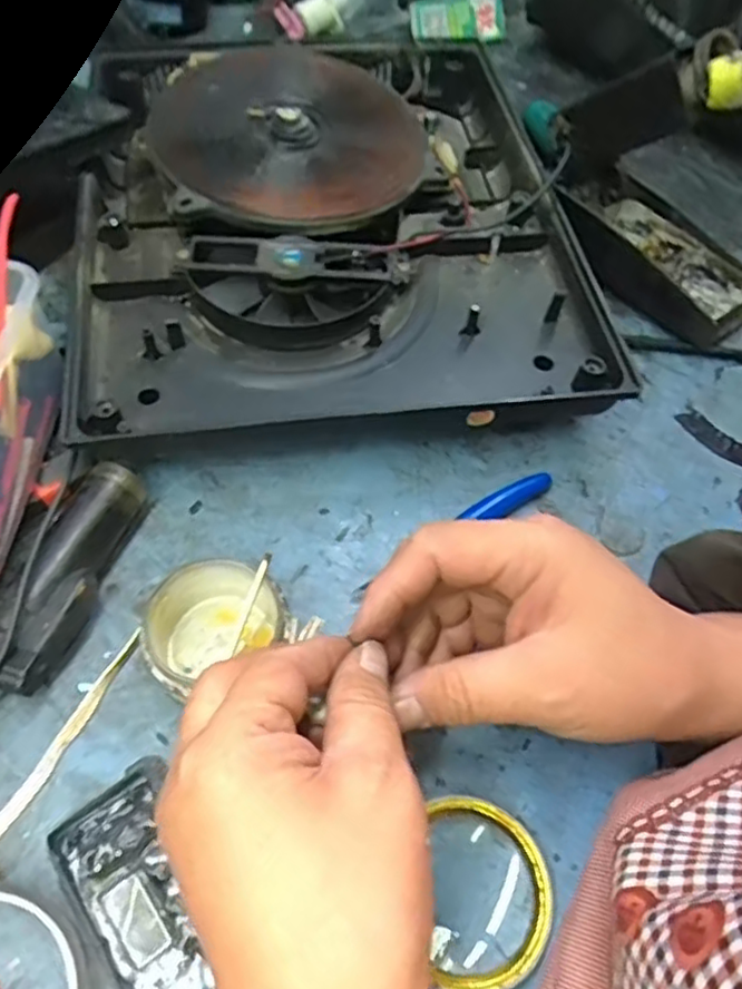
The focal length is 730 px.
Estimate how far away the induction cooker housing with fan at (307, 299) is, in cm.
47.2
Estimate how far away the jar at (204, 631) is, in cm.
32.9
